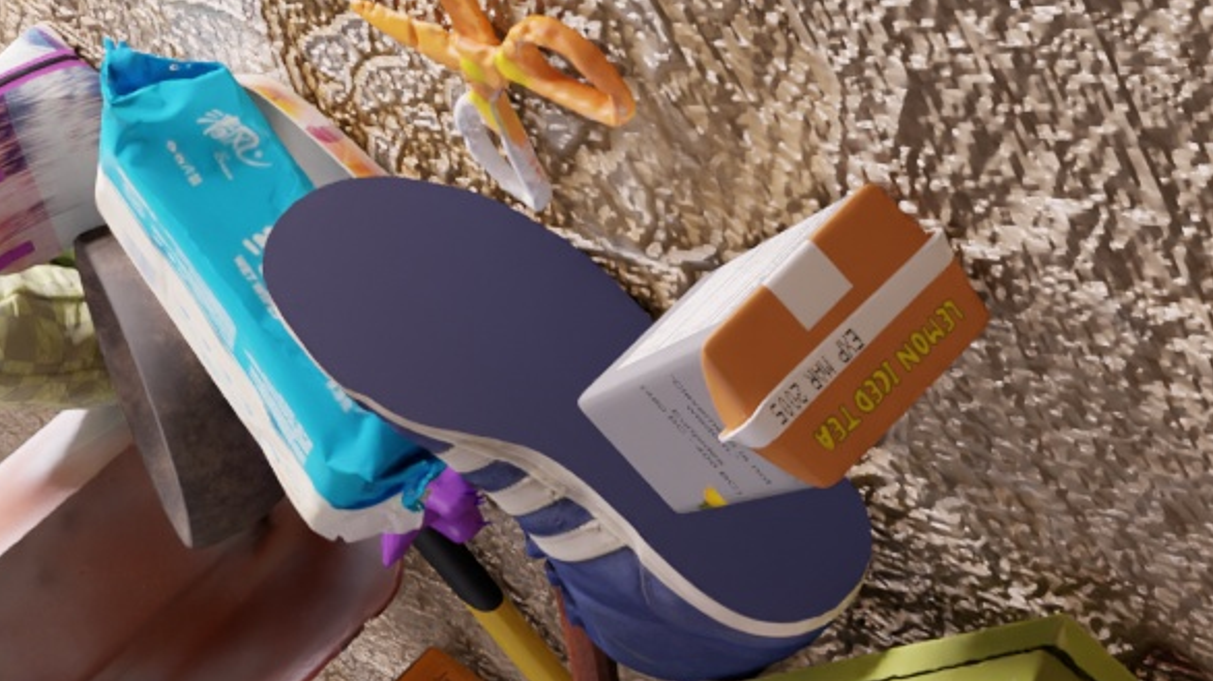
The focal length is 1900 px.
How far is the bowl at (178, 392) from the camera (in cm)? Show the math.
Opposite edges: (90, 233), (242, 535)
Real size ≈ 16.4 cm
Size in pixels = √((242 − 90)² + (535 − 233)²) = 338 px
Distance from the camera = focal length × real size ÷ size in pixels = 1900 × 16.4 ÷ 338 = 92.2 cm
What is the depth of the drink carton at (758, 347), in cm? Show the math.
Opposite edges: (662, 500), (942, 233)
Real size ≈ 10.8 cm
Size in pixels = √((942 − 662)² + (500 − 233)²) = 387 px
Distance from the camera = focal length × real size ÷ size in pixels = 1900 × 10.8 ÷ 387 = 53.0 cm
